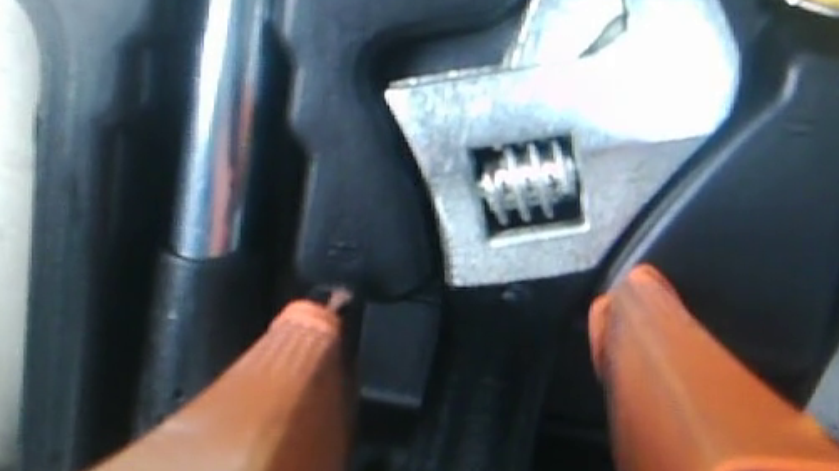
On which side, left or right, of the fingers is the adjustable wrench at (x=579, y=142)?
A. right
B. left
A

